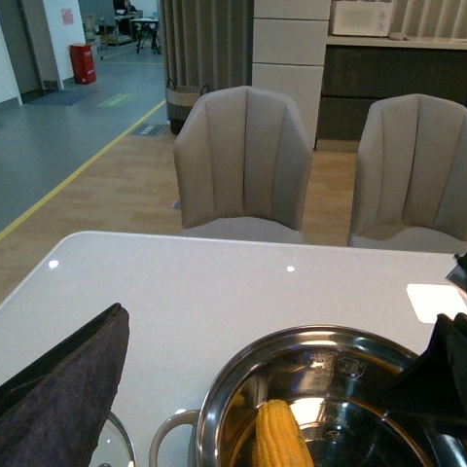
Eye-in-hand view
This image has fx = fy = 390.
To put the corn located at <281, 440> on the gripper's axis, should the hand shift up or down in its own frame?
Down
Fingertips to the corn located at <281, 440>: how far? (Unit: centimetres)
About 29.6 centimetres
